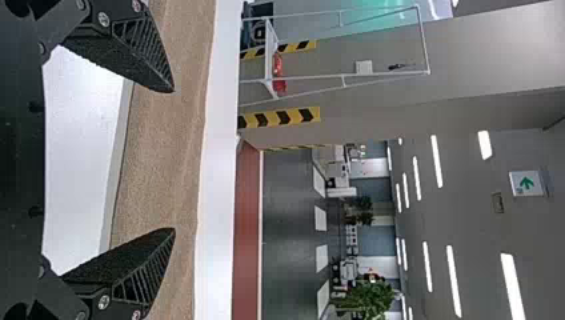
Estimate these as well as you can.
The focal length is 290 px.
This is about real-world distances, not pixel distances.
d(the spot at pixel (396,67), the spot at pixel (64,156)): 2.28 m.
d(the spot at pixel (423,231), the spot at pixel (309,111)): 7.37 m.
d(the spot at pixel (233,82), the spot at pixel (317,279)): 6.54 m.
shallower of the spot at pixel (268,190) and the spot at pixel (396,67): The spot at pixel (396,67).
